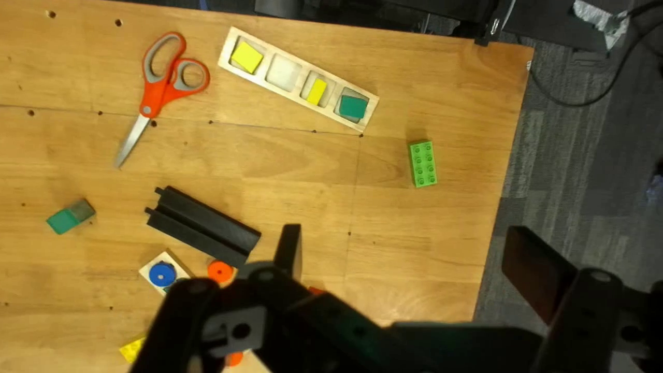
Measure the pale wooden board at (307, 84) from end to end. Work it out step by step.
Real size ≈ 21.9 cm
Endpoints: (223, 45), (372, 114)
Size in pixels = √((372 - 223)² + (114 - 45)²) = 164 px
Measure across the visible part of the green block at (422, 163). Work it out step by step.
Real size ≈ 6.4 cm
Endpoints: (420, 142), (426, 185)
Size in pixels = √((426 - 420)² + (185 - 142)²) = 43 px
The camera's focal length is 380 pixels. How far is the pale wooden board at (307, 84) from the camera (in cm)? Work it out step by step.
Depth = focal length · real size / size in pixels = 380 · 21.9 / 164 = 50.7 cm
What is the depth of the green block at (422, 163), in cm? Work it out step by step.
Depth = focal length · real size / size in pixels = 380 · 6.4 / 43 = 56.6 cm
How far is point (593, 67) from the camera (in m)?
1.394
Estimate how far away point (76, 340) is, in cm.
61.8
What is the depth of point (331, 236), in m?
0.590
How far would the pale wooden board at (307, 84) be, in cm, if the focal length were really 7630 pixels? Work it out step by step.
Depth = focal length · real size / size in pixels = 7630 · 21.9 / 164 = 1018.9 cm
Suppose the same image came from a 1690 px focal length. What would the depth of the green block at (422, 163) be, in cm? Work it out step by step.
Depth = focal length · real size / size in pixels = 1690 · 6.4 / 43 = 251.5 cm
